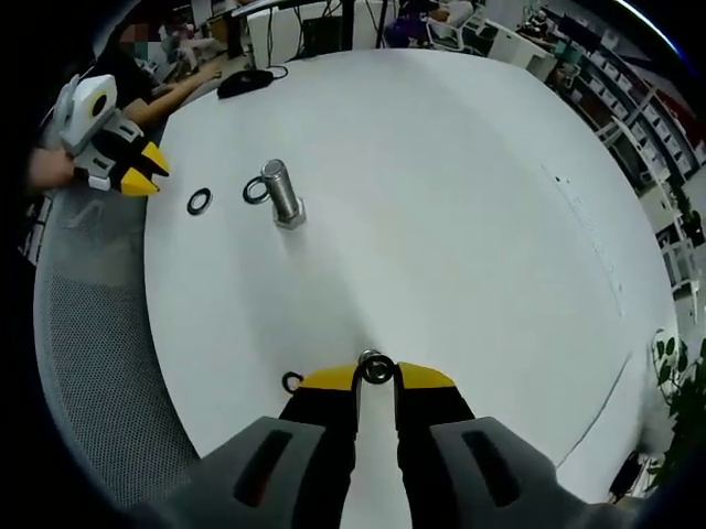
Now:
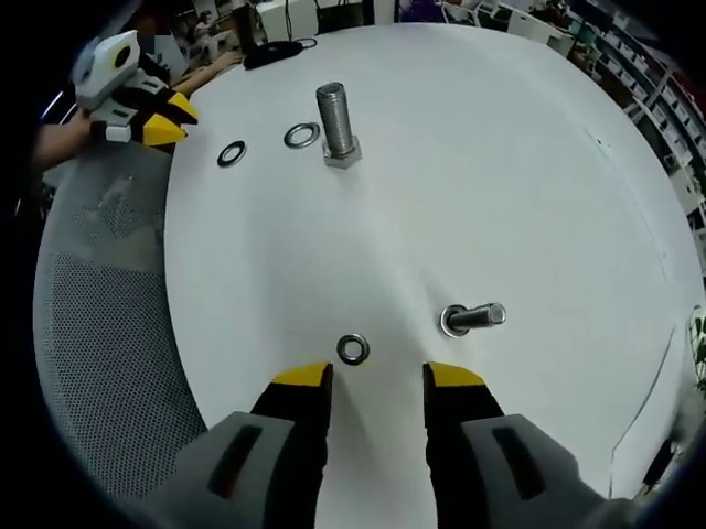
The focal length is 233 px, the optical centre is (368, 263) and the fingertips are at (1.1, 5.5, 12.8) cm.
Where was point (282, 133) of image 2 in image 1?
[243, 185]
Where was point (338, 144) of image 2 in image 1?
[284, 210]
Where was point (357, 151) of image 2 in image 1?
[302, 215]
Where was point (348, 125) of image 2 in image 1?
[292, 194]
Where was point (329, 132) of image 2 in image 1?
[276, 200]
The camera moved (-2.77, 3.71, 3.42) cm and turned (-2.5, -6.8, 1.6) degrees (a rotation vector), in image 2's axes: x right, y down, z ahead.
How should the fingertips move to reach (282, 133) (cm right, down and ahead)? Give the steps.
Same point in image 1: (243, 185)
Lens distortion: too large to triangulate
Depth by eye: about 19.6 cm
Right of the camera: about -8.6 cm
Down from the camera: about -13.0 cm
From the fingertips = (right, down, depth) - fingertips = (-8.6, -13.0, 19.6) - (1.1, 5.5, 12.8) = (-9.7, -18.5, 6.8) cm
Would the fingertips close on that exact spot? no
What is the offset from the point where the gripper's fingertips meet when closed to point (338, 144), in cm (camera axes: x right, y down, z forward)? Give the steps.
Same point in image 1: (284, 210)
Lens distortion: too large to triangulate
Depth by eye: about 15.8 cm
Right of the camera: about -2.3 cm
Down from the camera: about -8.9 cm
From the fingertips = (right, down, depth) - fingertips = (-2.3, -8.9, 15.8) - (1.1, 5.5, 12.8) = (-3.4, -14.4, 3.0) cm
Would the fingertips close on that exact spot? no
